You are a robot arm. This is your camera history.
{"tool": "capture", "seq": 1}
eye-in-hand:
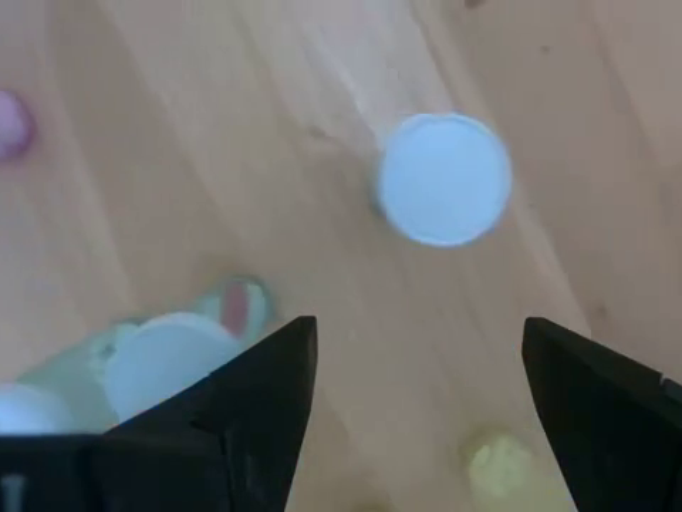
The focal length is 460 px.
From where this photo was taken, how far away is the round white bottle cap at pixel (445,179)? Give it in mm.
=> 87 millimetres
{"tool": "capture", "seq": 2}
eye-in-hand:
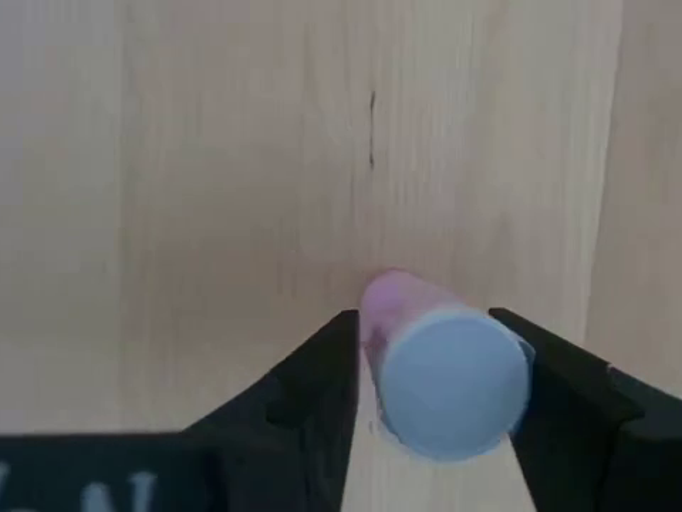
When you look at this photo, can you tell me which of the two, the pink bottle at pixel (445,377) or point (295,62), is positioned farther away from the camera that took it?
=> point (295,62)
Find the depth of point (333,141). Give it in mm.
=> 133 millimetres
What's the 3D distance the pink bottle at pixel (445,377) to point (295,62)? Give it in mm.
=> 96 millimetres
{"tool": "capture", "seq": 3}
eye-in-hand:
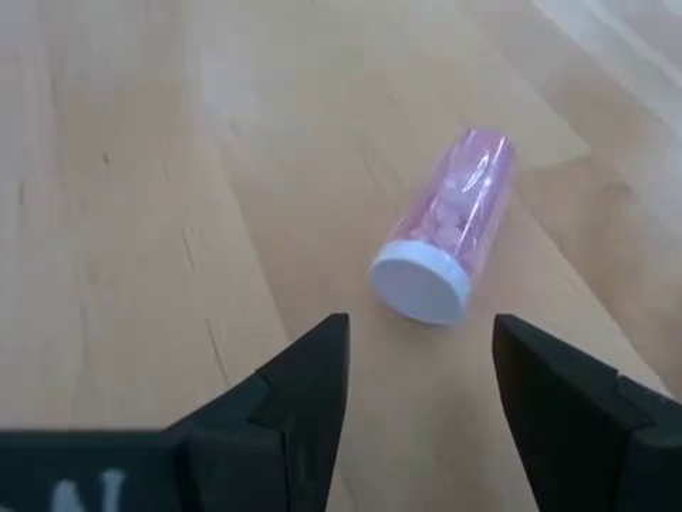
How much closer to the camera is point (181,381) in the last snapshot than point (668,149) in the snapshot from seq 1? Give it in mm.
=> 70 millimetres
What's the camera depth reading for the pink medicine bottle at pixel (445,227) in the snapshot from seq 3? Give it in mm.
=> 123 millimetres
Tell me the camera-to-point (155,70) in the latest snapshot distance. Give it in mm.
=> 191 millimetres
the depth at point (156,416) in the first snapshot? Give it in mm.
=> 64 millimetres
